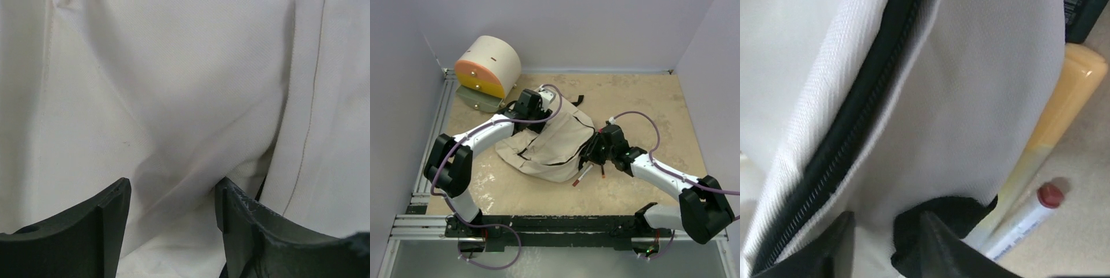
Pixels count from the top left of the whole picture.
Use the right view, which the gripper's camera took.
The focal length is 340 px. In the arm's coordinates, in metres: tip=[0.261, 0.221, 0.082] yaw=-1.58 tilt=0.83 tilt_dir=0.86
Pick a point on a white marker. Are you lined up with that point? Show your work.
White marker: pixel (1023, 219)
Going straight down, the gripper lands at: (887, 217)
Gap right in the picture ~ 0.038 m
Gap up in the picture ~ -0.017 m
Picture right, in the arm's axes = (cos(yaw), sin(yaw)) = (cos(-1.58), sin(-1.58)) = (-0.009, -1.000)
Picture up, in the arm's axes = (-sin(yaw), cos(yaw)) = (1.000, -0.009)
Move = gap right * picture right + gap up * picture up = 0.038 * (-0.009, -1.000) + (-0.017) * (1.000, -0.009) = (-0.017, -0.038) m
Goal = tip + move = (0.261, 0.221) + (-0.017, -0.038) = (0.244, 0.183) m
Distance to move = sqrt((-0.017)**2 + (-0.038)**2) = 0.042 m
Lined up (within 0.02 m)? 0.042 >= 0.02, so no
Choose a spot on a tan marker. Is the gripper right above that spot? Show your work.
Tan marker: pixel (1066, 98)
Going straight down, the gripper lands at: (887, 217)
Gap right in the picture ~ 0.051 m
Gap up in the picture ~ 0.049 m
Picture right, in the arm's axes = (cos(yaw), sin(yaw)) = (cos(-1.58), sin(-1.58)) = (-0.009, -1.000)
Picture up, in the arm's axes = (-sin(yaw), cos(yaw)) = (1.000, -0.009)
Move = gap right * picture right + gap up * picture up = 0.051 * (-0.009, -1.000) + 0.049 * (1.000, -0.009) = (0.049, -0.051) m
Goal = tip + move = (0.261, 0.221) + (0.049, -0.051) = (0.310, 0.170) m
Distance to move = sqrt(0.049**2 + (-0.051)**2) = 0.071 m
Lined up (within 0.02 m)? 0.071 >= 0.02, so no
